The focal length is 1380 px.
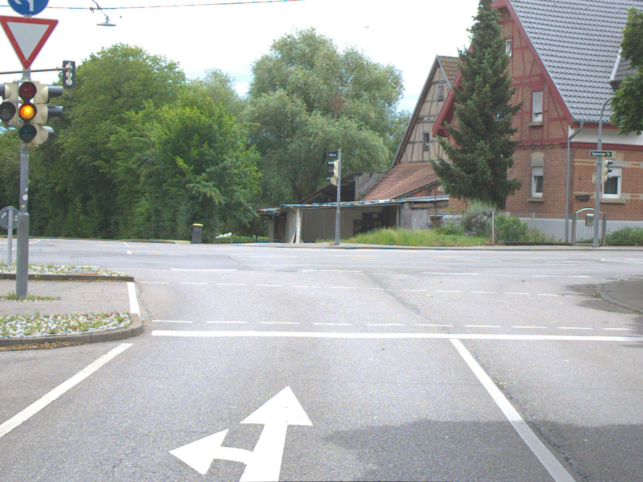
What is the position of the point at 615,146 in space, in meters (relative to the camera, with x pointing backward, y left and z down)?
(-53.13, -11.40, -3.65)

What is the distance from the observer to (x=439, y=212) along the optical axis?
203 feet

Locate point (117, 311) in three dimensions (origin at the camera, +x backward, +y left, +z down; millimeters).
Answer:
(-17751, 2615, 894)

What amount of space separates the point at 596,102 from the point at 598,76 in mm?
1885

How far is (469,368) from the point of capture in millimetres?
13298

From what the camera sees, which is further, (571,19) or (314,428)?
(571,19)

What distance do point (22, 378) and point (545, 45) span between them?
150 feet

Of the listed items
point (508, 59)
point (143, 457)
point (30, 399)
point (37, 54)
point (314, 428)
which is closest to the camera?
point (143, 457)

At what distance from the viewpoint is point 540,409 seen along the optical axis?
10785 mm

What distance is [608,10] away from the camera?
190 feet

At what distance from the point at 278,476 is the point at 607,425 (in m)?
3.32

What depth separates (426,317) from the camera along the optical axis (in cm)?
1893

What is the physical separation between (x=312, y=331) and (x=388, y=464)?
25.8 feet

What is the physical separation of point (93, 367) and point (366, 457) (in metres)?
4.50

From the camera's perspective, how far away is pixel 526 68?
186ft

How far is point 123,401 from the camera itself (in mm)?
10339

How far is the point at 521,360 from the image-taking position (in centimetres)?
1413

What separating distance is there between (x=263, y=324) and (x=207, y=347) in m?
2.60

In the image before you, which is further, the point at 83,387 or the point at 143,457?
the point at 83,387

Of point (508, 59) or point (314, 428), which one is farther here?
point (508, 59)

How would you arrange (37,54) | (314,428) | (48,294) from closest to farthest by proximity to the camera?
(314,428) < (37,54) < (48,294)

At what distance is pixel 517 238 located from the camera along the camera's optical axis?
49598 millimetres

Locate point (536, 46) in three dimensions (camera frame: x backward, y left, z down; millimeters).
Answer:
(-56139, -8794, -7911)
